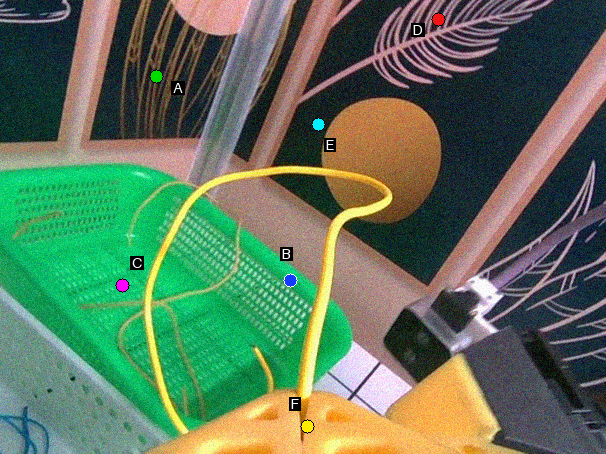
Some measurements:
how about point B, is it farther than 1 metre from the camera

no

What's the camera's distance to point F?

About 0.075 metres from the camera.

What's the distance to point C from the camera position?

That's 0.539 metres.

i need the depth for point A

Looks like 0.611 metres.

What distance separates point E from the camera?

The camera is 0.695 metres from point E.

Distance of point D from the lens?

0.586 metres, roughly.

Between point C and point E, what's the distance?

Close to 0.363 metres.

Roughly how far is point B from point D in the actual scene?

About 0.376 metres, straight-line.

